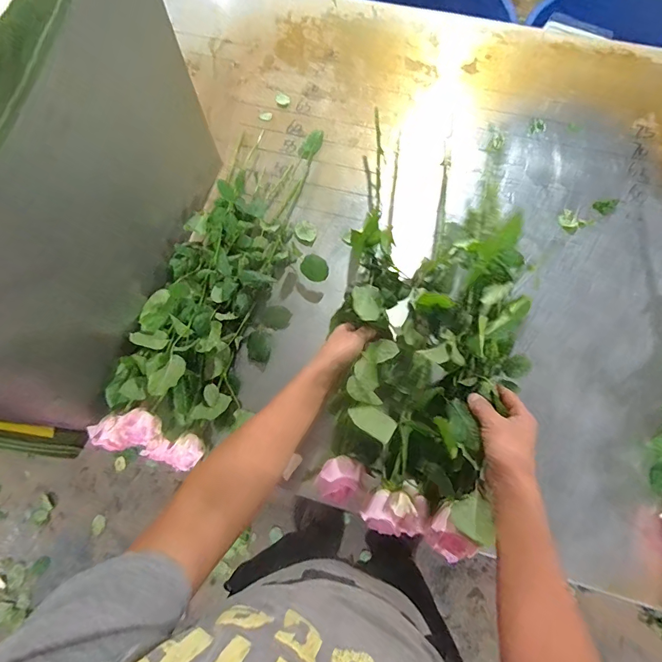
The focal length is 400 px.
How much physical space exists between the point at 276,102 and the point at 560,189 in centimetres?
54.4

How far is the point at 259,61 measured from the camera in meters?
0.811

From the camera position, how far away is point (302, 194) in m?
0.706

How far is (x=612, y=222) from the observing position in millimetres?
675

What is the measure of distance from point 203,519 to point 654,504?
1.892ft

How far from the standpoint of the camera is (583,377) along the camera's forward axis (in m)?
0.596

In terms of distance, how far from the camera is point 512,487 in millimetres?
431

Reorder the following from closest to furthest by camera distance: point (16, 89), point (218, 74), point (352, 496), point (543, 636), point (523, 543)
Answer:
point (16, 89), point (543, 636), point (523, 543), point (352, 496), point (218, 74)

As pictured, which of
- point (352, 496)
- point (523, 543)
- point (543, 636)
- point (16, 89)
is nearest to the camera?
point (16, 89)

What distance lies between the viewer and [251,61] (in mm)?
808

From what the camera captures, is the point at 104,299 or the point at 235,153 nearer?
the point at 104,299

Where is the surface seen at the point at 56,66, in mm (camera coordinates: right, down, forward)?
(-226, -218, 333)

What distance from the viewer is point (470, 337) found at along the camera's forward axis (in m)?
0.549

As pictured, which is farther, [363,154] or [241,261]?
[363,154]

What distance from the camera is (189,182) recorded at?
2.111 ft

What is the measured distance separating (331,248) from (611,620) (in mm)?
1347

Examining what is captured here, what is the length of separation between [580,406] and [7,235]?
711 millimetres

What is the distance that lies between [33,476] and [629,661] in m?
1.891

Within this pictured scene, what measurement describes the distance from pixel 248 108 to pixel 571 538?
871 mm

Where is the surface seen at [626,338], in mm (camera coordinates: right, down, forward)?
(454, 12, 620)

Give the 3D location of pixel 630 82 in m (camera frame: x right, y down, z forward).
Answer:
(0.565, -0.468, 0.760)

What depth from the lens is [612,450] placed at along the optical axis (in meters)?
0.559
